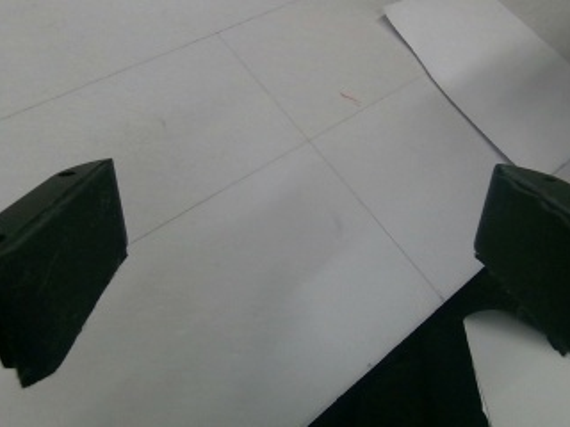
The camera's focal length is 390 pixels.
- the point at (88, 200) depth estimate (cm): 8
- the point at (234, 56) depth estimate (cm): 23
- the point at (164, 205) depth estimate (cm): 18
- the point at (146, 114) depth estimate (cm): 20
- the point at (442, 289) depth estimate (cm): 19
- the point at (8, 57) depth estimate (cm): 20
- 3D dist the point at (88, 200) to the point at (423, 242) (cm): 17
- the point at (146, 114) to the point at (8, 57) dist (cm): 8
